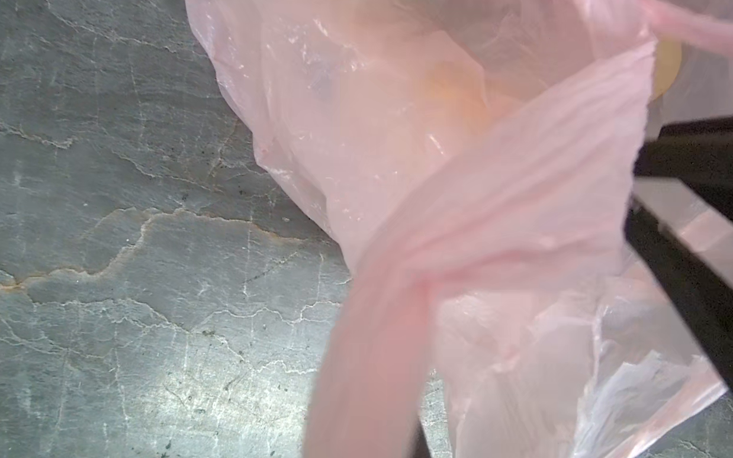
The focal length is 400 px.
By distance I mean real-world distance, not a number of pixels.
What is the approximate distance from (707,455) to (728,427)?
0.03 metres

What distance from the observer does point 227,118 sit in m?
0.22

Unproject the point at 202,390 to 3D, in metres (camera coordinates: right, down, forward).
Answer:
(-0.085, 0.078, 0.220)

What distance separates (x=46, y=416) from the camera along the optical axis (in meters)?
0.20

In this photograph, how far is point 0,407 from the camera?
0.20m

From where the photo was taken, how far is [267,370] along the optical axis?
8.93 inches

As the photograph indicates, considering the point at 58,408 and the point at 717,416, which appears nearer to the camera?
the point at 58,408

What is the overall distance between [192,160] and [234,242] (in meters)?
0.05

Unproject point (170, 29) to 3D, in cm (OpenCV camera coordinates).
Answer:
(-10.4, -10.0, 20.9)

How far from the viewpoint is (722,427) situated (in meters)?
0.30

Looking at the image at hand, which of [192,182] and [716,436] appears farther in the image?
[716,436]

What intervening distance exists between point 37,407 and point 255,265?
114mm

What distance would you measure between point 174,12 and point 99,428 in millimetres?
201

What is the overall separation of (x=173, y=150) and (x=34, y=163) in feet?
0.20

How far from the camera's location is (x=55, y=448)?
0.674 ft

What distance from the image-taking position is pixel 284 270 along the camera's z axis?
0.746 feet

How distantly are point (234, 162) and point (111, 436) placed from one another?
14.0 cm

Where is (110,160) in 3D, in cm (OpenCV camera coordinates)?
(-12.9, -3.3, 20.6)

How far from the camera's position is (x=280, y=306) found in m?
0.23

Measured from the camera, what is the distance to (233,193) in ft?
0.72

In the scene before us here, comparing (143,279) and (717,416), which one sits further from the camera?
(717,416)
